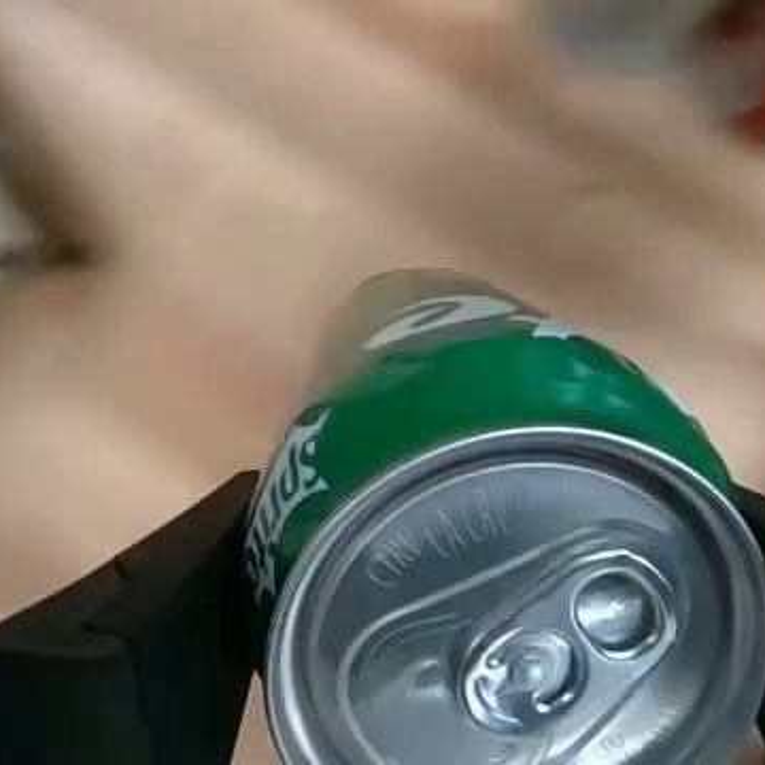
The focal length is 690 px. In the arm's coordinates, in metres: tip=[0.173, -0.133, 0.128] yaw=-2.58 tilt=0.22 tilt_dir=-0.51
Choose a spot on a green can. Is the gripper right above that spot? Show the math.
Green can: pixel (506, 489)
Where the gripper would land: (500, 500)
Offset right in the image ≈ 0.000 m
Offset up in the image ≈ 0.014 m
Image right, in the arm's axes = (cos(yaw), sin(yaw)) = (cos(-2.58), sin(-2.58)) = (-0.846, -0.533)
Image up, in the arm's axes = (-sin(yaw), cos(yaw)) = (0.533, -0.846)
Move = offset right × image right + offset up × image up = 0.000 × (-0.846, -0.533) + 0.014 × (0.533, -0.846) = (0.007, -0.012) m
New position = tip + move = (0.173, -0.133) + (0.007, -0.012) = (0.180, -0.145) m
Distance to move = √(0.007² + (-0.012)²) = 0.014 m
Lined up (within 0.02 m)? 0.014 < 0.02, so yes
